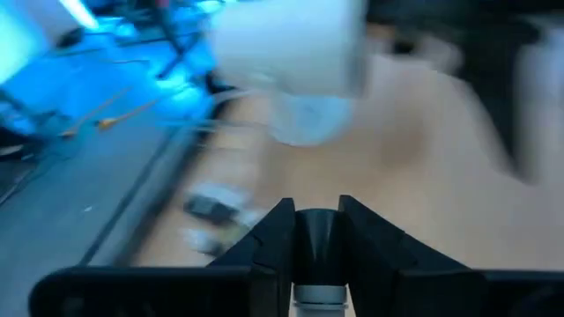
* **deeper object, the point at (523, 99) vs the point at (85, 52):** point at (85, 52)
* **deeper object, the point at (469, 181) vs the point at (367, 126):** point at (367, 126)
* **deeper object, the point at (76, 101) vs the point at (515, 178):** point at (76, 101)
* **camera range to the point at (534, 129) (cm):** 28
* **d(the point at (469, 181), the point at (515, 178)) (cm):** 4
